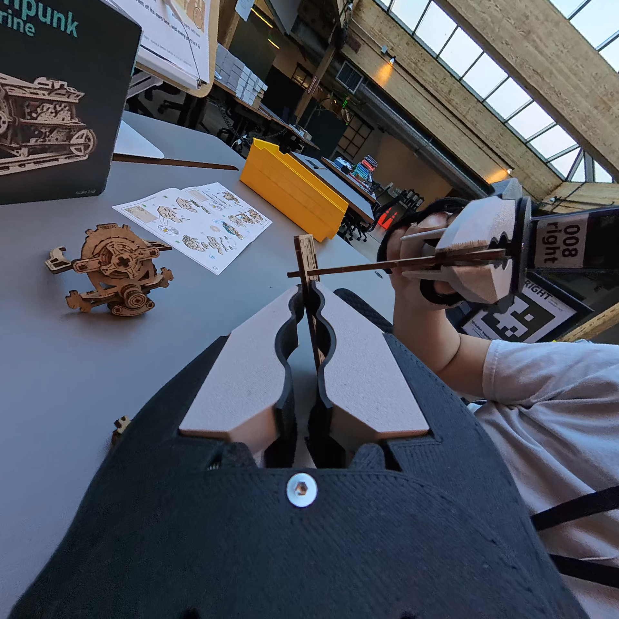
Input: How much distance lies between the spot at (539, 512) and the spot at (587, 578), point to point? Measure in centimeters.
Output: 5.4
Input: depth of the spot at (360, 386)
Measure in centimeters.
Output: 7.6
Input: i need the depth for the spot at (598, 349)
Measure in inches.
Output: 13.8
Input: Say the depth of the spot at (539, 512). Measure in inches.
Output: 11.6
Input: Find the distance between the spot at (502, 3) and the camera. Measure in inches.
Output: 116.8
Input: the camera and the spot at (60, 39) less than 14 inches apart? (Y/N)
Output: Y
